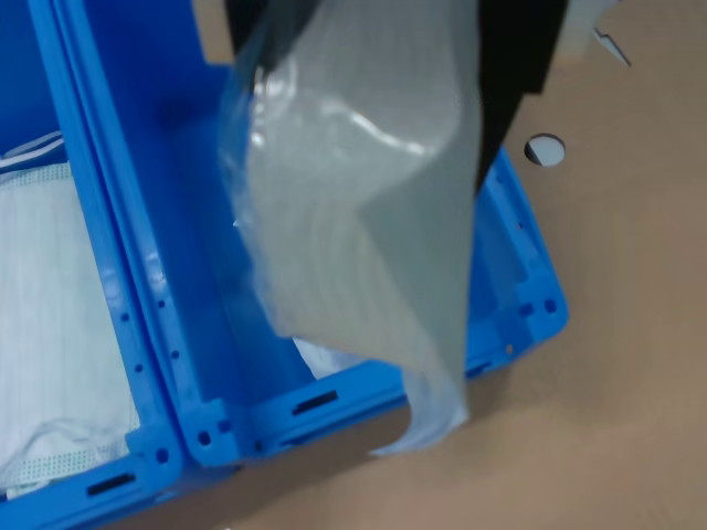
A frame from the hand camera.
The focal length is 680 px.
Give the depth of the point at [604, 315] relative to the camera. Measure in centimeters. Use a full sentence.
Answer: The z-distance from the camera to the point at [604, 315] is 36.8cm.
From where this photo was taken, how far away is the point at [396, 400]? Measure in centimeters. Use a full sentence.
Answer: The z-distance from the camera to the point at [396, 400] is 30.9cm.
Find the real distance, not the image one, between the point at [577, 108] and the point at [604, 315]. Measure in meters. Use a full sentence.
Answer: The point at [604, 315] lies at a distance from the point at [577, 108] of about 0.144m.
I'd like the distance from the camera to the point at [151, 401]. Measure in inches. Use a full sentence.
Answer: The point at [151, 401] has a depth from the camera of 9.6in.
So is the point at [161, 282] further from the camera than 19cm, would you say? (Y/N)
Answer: Y
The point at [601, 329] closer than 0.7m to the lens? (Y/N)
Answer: Y
